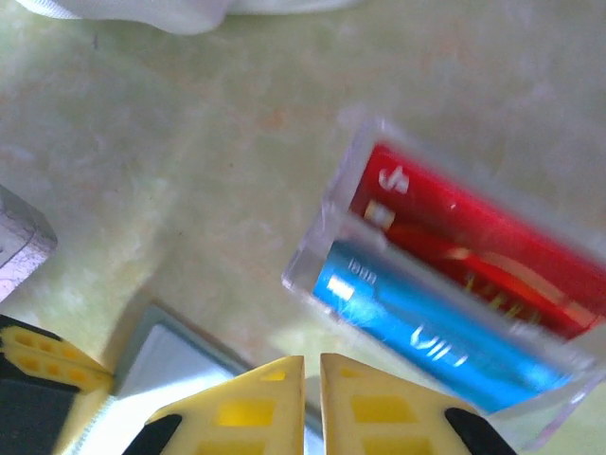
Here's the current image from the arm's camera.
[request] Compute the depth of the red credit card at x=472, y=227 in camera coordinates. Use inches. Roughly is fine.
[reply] 5 inches.
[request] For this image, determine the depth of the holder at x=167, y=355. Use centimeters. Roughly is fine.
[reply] 20 centimeters.
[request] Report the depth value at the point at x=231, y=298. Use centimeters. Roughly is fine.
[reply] 20 centimeters.
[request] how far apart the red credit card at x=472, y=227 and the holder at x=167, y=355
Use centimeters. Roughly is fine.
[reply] 17 centimeters.
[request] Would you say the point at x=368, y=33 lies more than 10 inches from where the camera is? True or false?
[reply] False.
